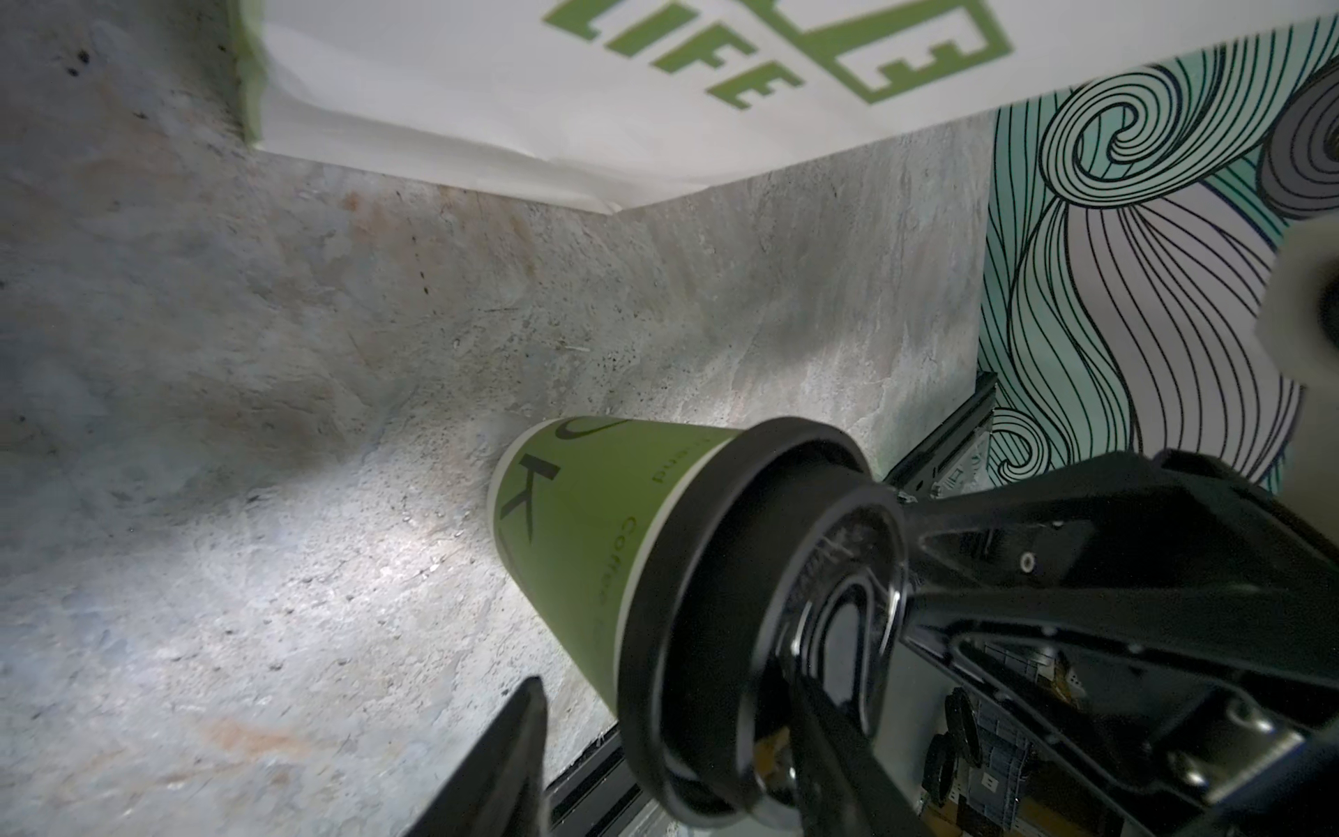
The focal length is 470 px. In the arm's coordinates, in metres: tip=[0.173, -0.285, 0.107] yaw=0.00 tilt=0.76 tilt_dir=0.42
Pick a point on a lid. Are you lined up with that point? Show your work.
Lid: pixel (724, 579)
Where the gripper would land, going straight down: (655, 702)
Gap right in the image ≈ 0.008 m
Gap up in the image ≈ 0.025 m
Image right, in the arm's axes = (cos(yaw), sin(yaw)) = (cos(0.00), sin(0.00)) = (1.000, 0.000)
Image up, in the arm's axes = (-sin(yaw), cos(yaw)) = (0.000, 1.000)
Move = gap right × image right + gap up × image up = 0.008 × (1.000, 0.000) + 0.025 × (0.000, 1.000) = (0.008, 0.025) m
New position = tip + move = (0.173, -0.285) + (0.008, 0.025) = (0.181, -0.260) m
Distance to move = √(0.008² + 0.025²) = 0.026 m
Lined up (within 0.02 m)? 0.026 ≥ 0.02, so no
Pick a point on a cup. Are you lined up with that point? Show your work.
Cup: pixel (579, 522)
Where the gripper would land, going straight down: (655, 702)
Gap right in the image ≈ 0.002 m
Gap up in the image ≈ 0.026 m
Image right, in the arm's axes = (cos(yaw), sin(yaw)) = (cos(0.00), sin(0.00)) = (1.000, 0.000)
Image up, in the arm's axes = (-sin(yaw), cos(yaw)) = (0.000, 1.000)
Move = gap right × image right + gap up × image up = 0.002 × (1.000, 0.000) + 0.026 × (0.000, 1.000) = (0.002, 0.026) m
New position = tip + move = (0.173, -0.285) + (0.002, 0.026) = (0.175, -0.259) m
Distance to move = √(0.002² + 0.026²) = 0.026 m
Lined up (within 0.02 m)? 0.026 ≥ 0.02, so no
